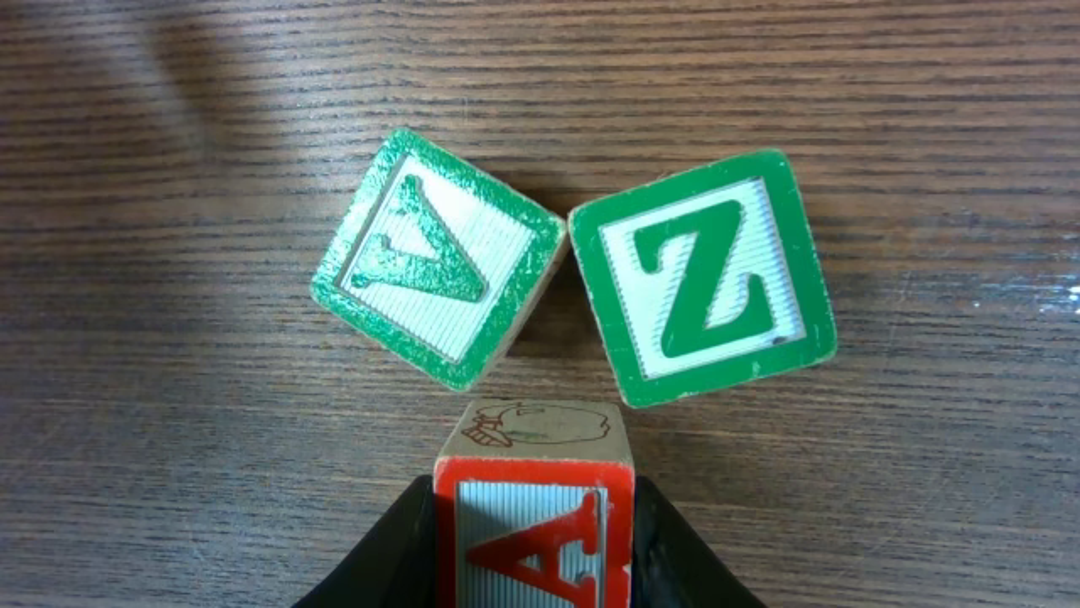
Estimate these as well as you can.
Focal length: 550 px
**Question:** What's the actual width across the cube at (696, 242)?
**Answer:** Probably around 3.1 cm.

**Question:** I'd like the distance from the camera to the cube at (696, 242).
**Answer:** Roughly 7.5 cm from the viewpoint.

